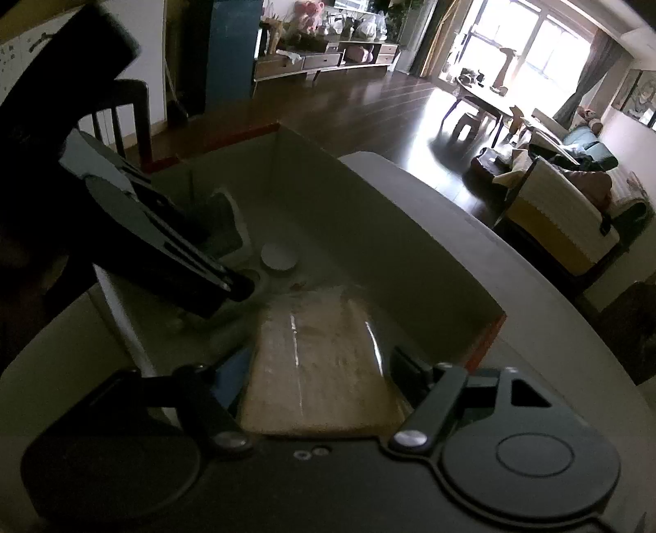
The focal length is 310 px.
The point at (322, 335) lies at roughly 13 centimeters from the camera.
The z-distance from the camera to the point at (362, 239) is 27 centimeters.
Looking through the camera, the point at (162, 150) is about 148 centimeters away.
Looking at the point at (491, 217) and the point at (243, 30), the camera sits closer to the point at (243, 30).
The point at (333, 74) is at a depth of 278 centimeters.
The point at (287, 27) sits 190 centimeters from the camera.
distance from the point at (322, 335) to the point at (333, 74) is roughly 349 centimeters
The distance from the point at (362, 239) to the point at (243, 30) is 201 centimeters.
